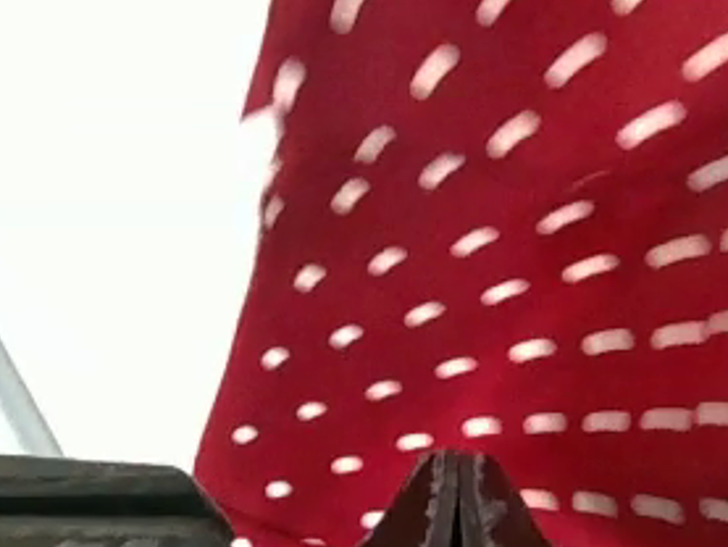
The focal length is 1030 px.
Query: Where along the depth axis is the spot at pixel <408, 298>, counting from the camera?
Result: Its depth is about 228 mm.
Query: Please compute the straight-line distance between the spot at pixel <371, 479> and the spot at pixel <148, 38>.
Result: approx 120 mm
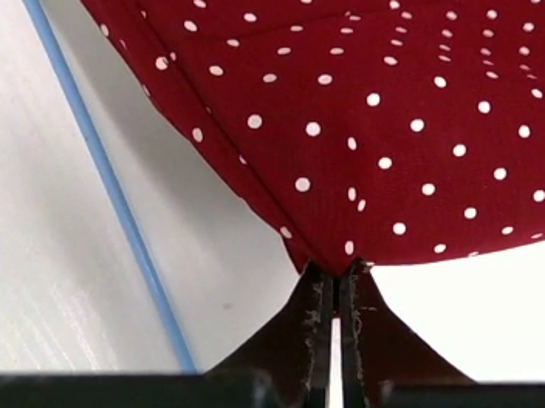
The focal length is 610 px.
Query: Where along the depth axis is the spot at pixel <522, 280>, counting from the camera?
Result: Its depth is about 187 mm.
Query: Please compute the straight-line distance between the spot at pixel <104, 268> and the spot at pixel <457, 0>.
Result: approx 133 mm
